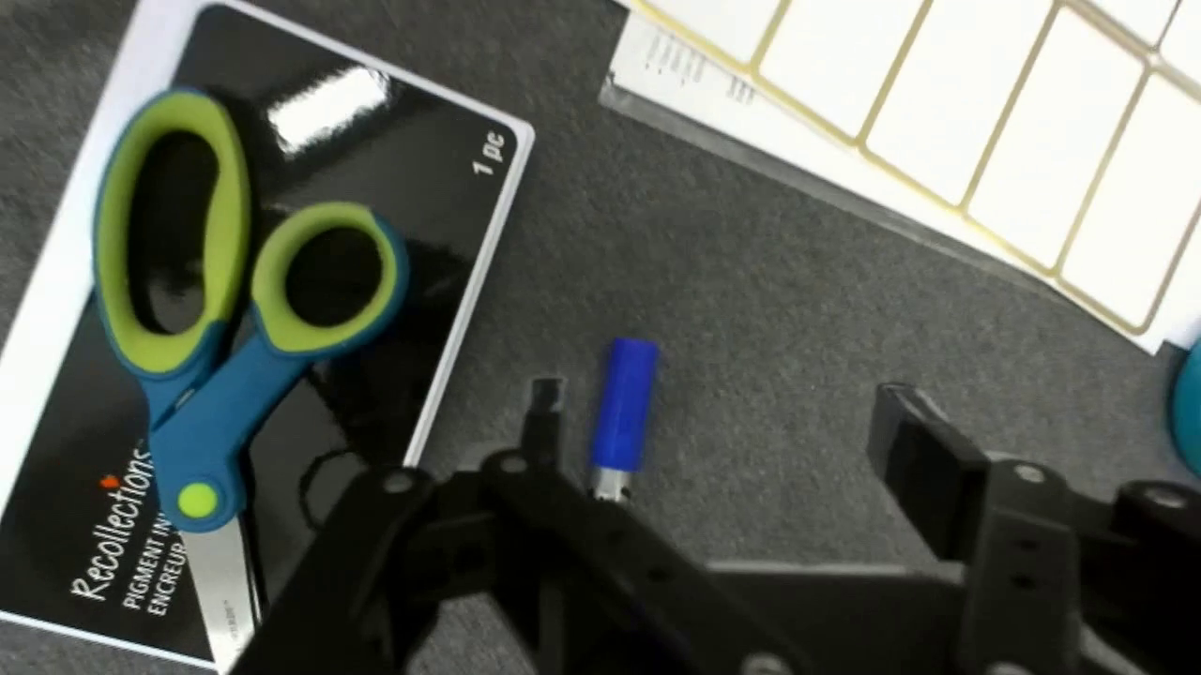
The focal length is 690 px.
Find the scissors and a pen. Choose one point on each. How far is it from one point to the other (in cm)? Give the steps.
Scissors: pixel (201, 470), depth ≈ 19.4 cm
Pen: pixel (627, 404), depth ≈ 23.7 cm
Difference in the image plane ≈ 12.2 cm
Depth difference = 23.7 − 19.4 = 4.3 cm
Straight-line distance = √(difference in the image plane² + depth difference²) = √(12.2² + 4.3²) = 12.9 cm
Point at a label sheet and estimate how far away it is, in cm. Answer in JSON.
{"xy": [900, 121], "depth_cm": 26.6}
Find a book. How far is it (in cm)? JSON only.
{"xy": [386, 416], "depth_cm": 21.6}
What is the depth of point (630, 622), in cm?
8.0
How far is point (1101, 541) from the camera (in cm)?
11.3
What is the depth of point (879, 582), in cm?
9.5
